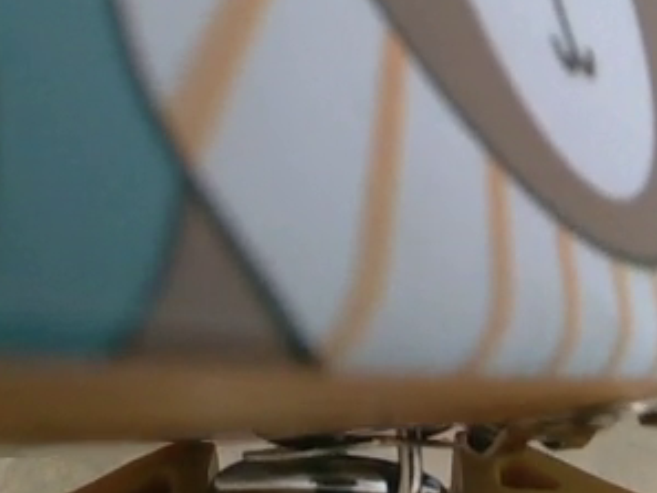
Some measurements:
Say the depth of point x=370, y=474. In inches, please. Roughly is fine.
about 3 in
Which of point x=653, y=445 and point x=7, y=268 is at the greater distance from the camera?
point x=653, y=445
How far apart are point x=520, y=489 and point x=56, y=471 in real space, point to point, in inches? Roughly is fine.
about 4 in
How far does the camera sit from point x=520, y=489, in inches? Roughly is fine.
about 3 in
